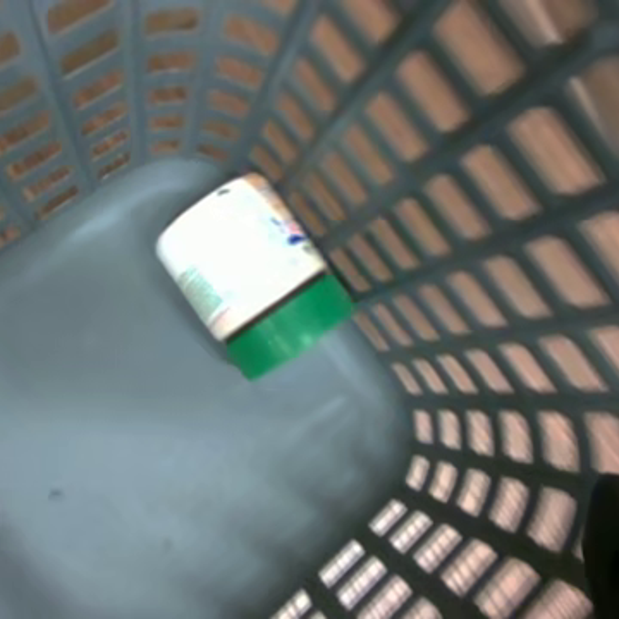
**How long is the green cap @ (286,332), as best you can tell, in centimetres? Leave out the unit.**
6.5

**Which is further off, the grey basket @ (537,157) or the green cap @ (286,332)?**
green cap

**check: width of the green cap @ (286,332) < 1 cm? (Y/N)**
N.

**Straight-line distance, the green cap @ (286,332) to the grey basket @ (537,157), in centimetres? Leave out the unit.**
13.3

